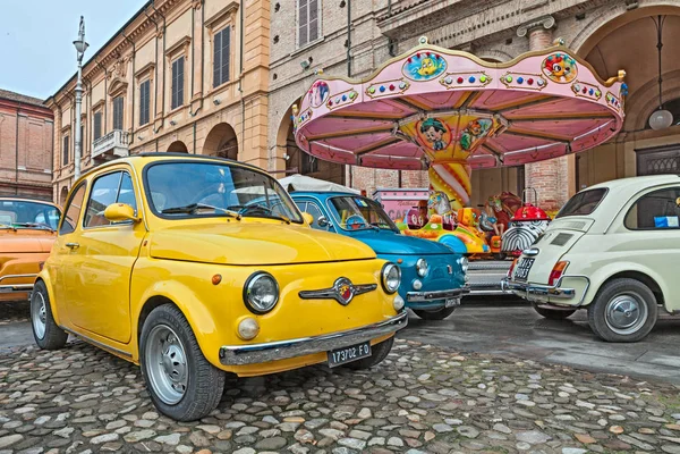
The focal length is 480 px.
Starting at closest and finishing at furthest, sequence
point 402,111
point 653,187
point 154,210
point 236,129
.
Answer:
point 154,210 → point 653,187 → point 402,111 → point 236,129

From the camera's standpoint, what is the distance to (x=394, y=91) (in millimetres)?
8328

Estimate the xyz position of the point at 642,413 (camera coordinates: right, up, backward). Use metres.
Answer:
(1.94, -1.20, -3.11)

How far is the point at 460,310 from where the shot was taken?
772cm

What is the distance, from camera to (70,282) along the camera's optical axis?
4137 mm

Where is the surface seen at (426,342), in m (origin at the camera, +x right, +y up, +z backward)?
(0.93, -1.24, -5.21)

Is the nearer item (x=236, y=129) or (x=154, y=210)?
(x=154, y=210)

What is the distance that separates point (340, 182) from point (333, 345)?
61.0ft

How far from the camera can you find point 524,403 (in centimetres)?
328

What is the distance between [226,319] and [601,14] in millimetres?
12055

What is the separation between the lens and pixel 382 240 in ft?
19.6

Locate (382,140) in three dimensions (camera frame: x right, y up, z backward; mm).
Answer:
(1120, 2285, -12750)

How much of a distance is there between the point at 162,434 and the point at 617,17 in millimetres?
12555

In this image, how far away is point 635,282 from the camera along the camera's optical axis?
17.1 ft

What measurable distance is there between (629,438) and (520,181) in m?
16.4

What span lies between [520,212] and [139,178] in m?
8.03

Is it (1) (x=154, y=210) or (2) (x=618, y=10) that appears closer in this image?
(1) (x=154, y=210)

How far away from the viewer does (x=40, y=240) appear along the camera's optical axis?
6582 mm

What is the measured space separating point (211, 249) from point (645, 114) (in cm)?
1697

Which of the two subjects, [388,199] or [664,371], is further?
[388,199]

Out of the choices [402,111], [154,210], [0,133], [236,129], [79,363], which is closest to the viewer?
[154,210]

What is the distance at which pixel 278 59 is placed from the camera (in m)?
19.8

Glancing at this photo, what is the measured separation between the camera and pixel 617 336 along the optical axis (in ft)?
17.0
